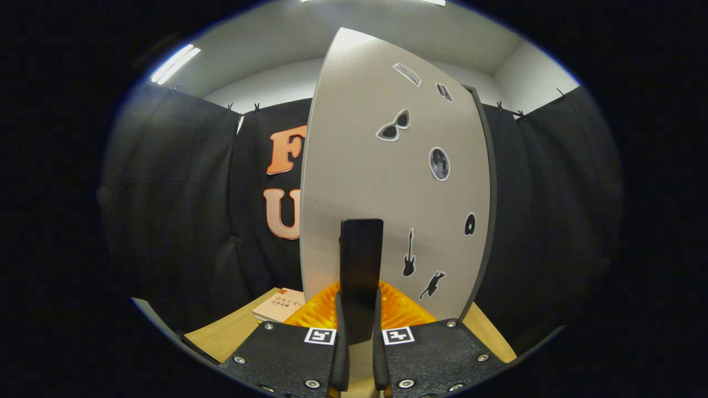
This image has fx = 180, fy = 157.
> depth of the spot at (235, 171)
I'd estimate 0.891 m.
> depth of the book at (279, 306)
I'd estimate 0.535 m.
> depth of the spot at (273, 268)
I'd estimate 0.890 m.
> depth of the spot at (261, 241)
I'd estimate 0.891 m.
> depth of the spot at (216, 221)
I'd estimate 0.789 m.
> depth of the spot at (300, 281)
I'd estimate 0.864 m.
